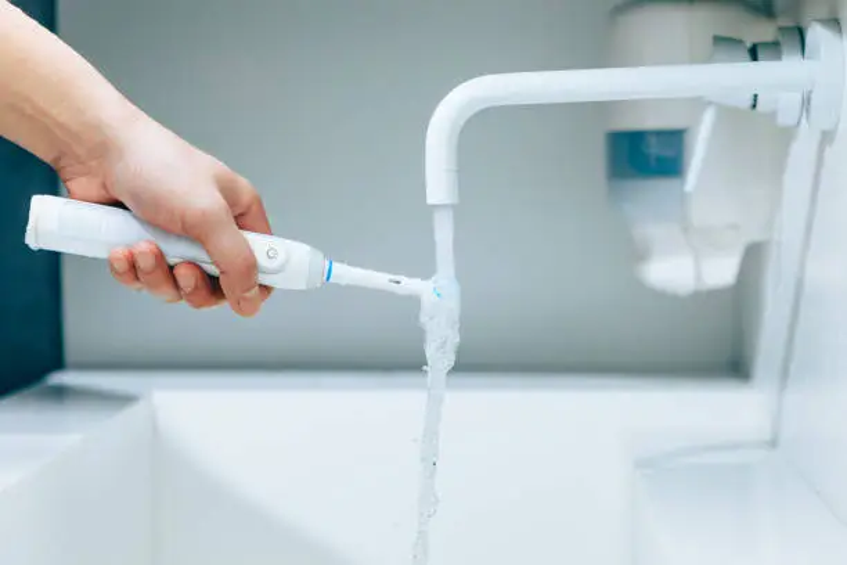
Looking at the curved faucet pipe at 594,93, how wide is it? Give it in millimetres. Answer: 17 millimeters
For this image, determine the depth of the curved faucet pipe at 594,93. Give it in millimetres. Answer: 850 millimeters
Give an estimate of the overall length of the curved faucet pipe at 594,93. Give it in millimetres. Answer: 223 millimeters
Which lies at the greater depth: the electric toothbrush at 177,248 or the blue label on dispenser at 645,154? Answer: the blue label on dispenser
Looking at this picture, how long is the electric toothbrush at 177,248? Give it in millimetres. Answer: 230 millimeters
